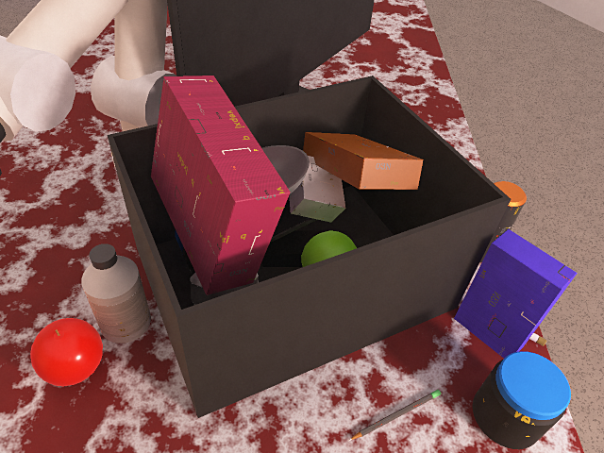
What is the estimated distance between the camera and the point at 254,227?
51.2 centimetres

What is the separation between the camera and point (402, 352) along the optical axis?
693mm

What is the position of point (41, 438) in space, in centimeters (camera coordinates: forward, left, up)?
(58.1, 30.6, -24.9)

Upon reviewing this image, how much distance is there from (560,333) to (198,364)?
51.60 inches

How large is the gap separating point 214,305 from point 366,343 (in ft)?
0.956

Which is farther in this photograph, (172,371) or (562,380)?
(172,371)

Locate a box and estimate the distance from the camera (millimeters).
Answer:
(214, 182), 495 millimeters

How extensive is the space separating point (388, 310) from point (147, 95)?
19.15 inches

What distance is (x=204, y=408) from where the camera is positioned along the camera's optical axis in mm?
600

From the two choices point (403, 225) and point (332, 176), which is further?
point (403, 225)

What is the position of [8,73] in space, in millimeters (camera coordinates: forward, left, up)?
(599, 357, 186)

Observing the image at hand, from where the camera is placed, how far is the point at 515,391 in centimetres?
56.1

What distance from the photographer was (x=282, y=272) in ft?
2.535

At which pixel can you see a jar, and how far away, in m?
[521, 400], 0.553 m

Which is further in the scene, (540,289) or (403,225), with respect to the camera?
(403,225)

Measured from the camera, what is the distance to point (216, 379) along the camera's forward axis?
22.27 inches

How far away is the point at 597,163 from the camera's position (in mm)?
2082

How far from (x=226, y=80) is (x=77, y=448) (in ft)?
1.838

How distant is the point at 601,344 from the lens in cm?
148.0
